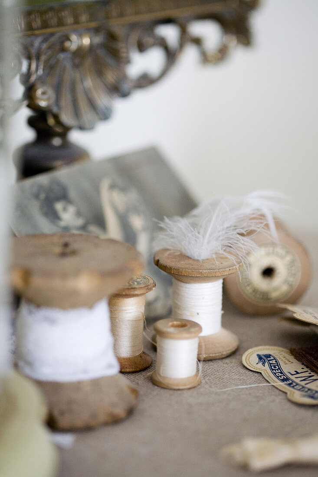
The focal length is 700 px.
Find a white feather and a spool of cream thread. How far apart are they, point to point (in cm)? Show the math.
White feather: at (221, 227), depth: about 32.7 cm
Spool of cream thread: at (200, 297), depth: about 31.8 cm
Difference in the image plane: about 3.4 cm
Depth difference = 32.7 - 31.8 = 0.9 cm
Distance = sqrt(difference in the image plane^2 + depth difference^2) = sqrt(3.4^2 + 0.9^2) = 3.5 cm
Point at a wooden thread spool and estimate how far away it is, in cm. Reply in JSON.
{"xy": [57, 306], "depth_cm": 26.3}
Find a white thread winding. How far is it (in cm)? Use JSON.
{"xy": [65, 343], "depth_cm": 26.9}
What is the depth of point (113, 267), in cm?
26.2
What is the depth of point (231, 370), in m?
0.31
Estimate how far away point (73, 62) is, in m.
0.41
